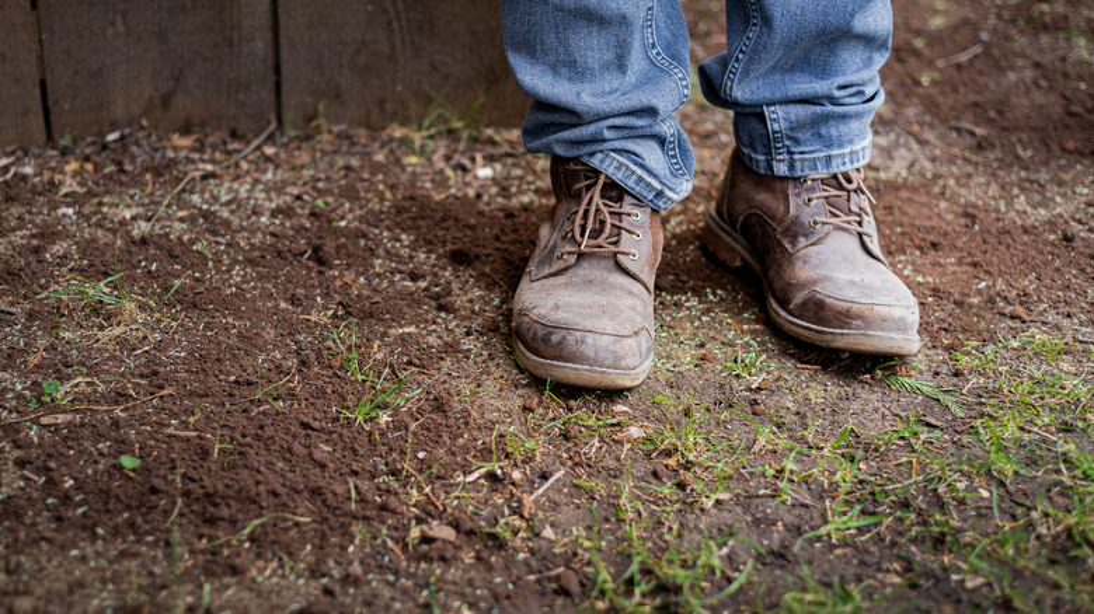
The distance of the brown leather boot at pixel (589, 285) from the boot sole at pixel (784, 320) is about 164 mm.
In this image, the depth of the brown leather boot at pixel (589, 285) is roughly 822 mm.
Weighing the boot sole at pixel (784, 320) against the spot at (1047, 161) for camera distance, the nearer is the boot sole at pixel (784, 320).
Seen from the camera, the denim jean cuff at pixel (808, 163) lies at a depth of 864 mm.
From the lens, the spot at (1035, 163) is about 1115 mm away.
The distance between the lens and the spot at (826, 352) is 843 mm.
